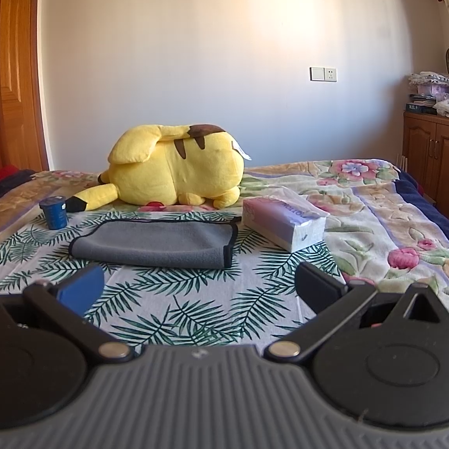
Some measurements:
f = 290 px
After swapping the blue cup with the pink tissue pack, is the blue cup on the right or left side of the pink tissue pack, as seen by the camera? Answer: right
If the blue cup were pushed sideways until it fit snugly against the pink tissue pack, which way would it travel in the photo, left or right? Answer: right
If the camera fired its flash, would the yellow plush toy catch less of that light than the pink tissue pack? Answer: yes
